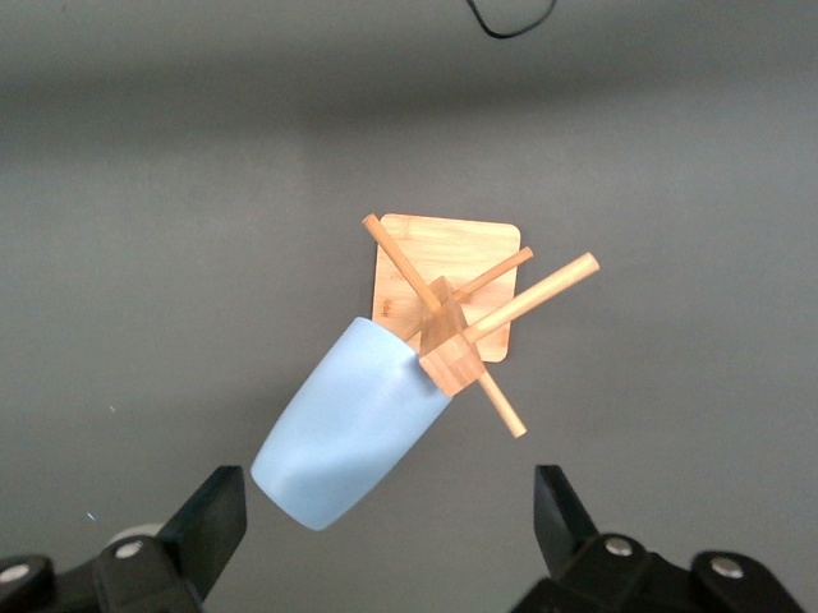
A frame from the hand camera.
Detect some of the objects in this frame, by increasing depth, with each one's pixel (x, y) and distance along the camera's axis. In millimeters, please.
1. wooden mug rack: [449, 353], 240 mm
2. light blue cup: [370, 400], 264 mm

